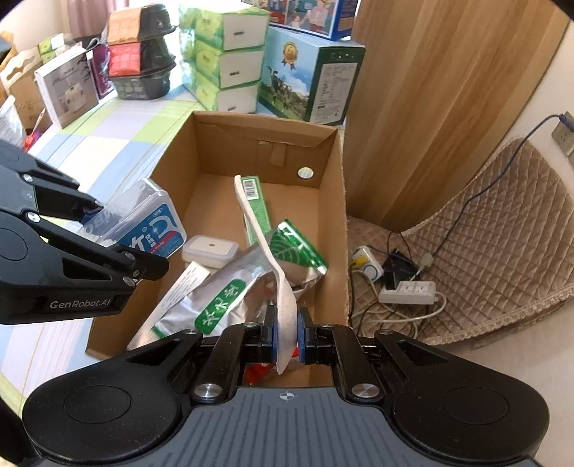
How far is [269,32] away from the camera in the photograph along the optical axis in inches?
15.99

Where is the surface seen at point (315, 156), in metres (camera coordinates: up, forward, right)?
(0.139, 0.388, 0.045)

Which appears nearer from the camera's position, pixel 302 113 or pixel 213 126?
pixel 213 126

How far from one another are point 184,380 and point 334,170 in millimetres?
317

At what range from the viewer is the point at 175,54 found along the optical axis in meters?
0.511

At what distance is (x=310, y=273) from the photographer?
296mm

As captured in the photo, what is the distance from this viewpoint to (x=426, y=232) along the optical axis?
776mm

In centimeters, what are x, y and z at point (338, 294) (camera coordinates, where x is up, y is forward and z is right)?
(-4.2, 24.3, 4.8)

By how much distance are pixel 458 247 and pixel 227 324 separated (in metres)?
0.643

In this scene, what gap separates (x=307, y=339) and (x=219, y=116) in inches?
13.28

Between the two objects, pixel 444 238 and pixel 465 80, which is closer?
pixel 465 80

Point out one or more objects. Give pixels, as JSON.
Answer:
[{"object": "cardboard box", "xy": [334, 201]}, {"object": "white spoon", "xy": [266, 248]}]

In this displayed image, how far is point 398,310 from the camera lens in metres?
0.674

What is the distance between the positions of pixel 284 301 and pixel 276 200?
31.1 cm

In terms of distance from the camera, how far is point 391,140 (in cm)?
66.5

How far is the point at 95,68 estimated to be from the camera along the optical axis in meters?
0.458

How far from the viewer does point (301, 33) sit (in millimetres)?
390
